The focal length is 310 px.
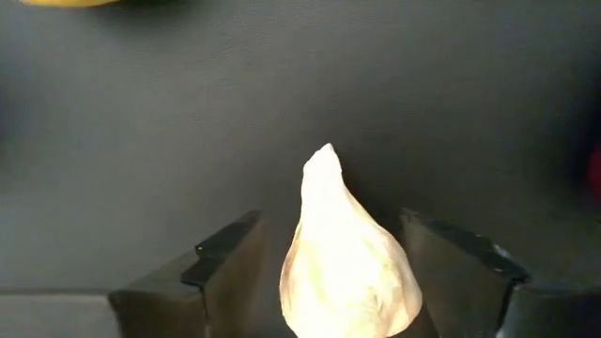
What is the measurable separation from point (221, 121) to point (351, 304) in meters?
0.080

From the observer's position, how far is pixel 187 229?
5.12 inches

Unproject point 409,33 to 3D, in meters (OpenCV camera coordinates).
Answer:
(0.038, -0.049, 0.108)

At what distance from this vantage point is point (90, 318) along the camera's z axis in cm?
3.5

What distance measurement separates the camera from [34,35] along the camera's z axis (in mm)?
115

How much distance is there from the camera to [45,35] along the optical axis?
115 mm

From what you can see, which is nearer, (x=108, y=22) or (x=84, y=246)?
(x=108, y=22)

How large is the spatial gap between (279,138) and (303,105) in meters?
0.016

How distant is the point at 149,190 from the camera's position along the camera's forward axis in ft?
0.416

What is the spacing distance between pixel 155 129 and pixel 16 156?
63 mm

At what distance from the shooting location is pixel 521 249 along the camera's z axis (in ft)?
0.407

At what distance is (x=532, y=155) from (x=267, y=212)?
10.6 cm

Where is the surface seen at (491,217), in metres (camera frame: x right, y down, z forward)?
(0.076, 0.018, 0.122)

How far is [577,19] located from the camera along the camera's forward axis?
0.341 ft

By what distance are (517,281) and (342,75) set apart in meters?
0.083

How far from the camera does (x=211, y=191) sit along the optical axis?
4.93 inches

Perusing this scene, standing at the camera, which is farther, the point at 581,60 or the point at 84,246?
the point at 84,246

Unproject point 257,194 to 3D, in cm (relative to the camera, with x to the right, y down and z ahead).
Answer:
(-1.8, 0.9, 12.5)

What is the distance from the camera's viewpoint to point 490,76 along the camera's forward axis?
110 millimetres

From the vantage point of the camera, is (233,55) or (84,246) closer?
(233,55)
